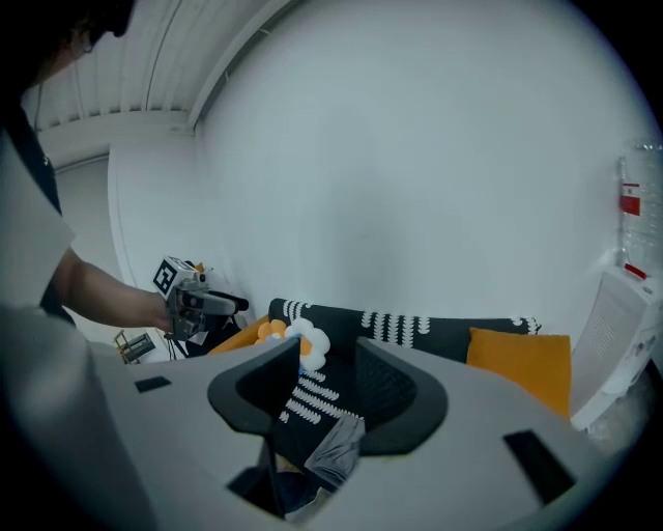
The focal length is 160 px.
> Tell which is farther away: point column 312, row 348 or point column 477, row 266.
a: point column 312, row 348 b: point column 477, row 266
a
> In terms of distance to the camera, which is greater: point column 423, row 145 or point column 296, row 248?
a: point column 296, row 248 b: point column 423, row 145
a
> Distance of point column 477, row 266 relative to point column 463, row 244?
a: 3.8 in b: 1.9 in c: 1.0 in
a
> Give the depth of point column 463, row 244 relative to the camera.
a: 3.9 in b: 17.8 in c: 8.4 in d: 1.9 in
b
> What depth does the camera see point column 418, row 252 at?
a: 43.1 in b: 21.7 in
b
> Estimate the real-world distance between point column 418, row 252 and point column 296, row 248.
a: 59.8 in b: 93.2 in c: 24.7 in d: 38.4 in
c
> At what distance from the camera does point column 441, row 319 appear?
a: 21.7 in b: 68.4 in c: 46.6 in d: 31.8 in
a
